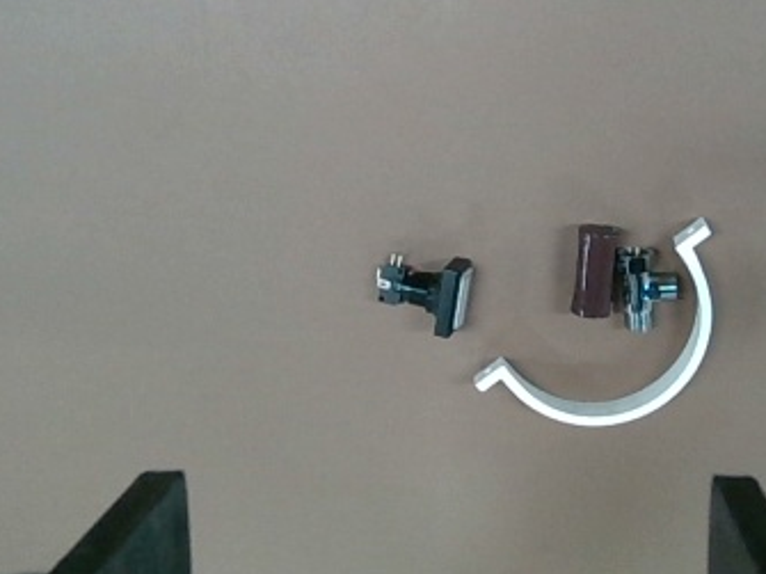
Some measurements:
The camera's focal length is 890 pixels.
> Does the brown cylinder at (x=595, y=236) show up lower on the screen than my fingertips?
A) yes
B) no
B)
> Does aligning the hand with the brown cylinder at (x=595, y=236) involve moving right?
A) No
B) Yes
B)
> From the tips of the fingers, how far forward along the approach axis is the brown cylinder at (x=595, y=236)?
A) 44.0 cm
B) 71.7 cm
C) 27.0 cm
A)
